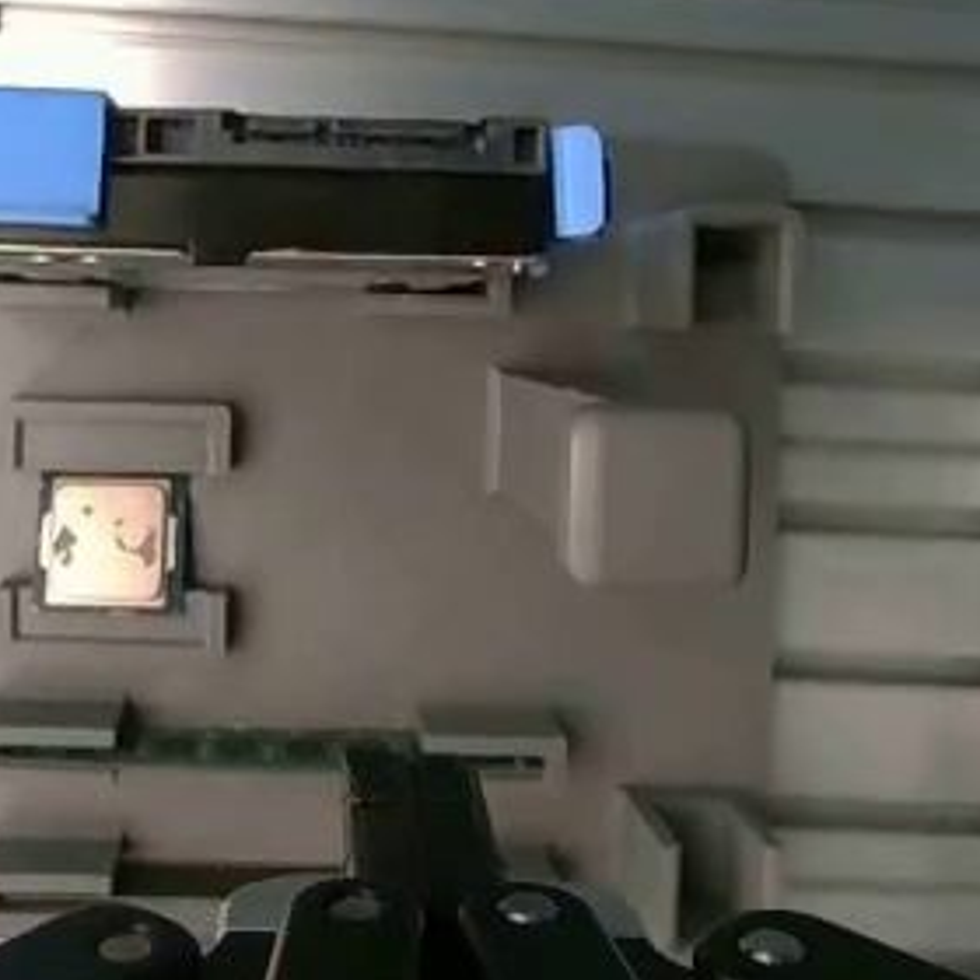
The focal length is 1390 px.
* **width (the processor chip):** 3.4 cm
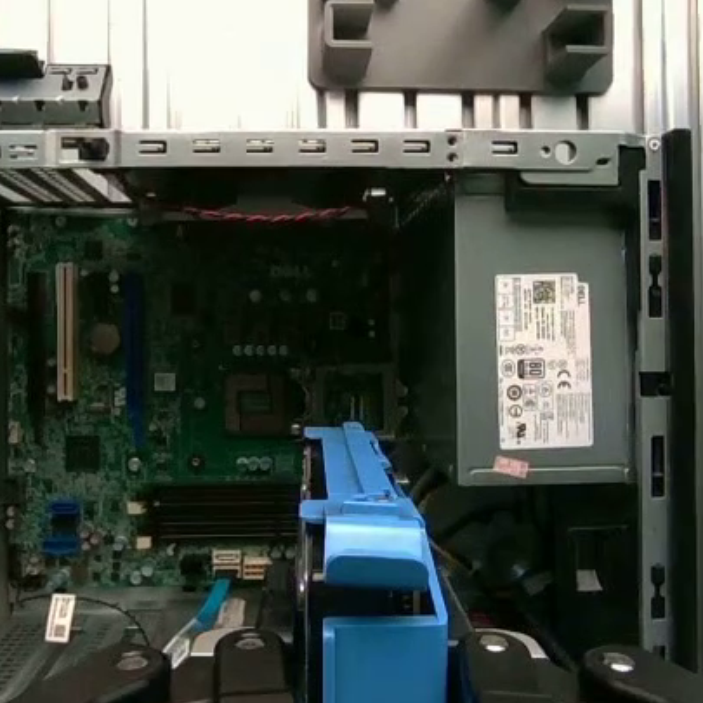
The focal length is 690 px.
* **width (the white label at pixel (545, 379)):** 4.2 cm
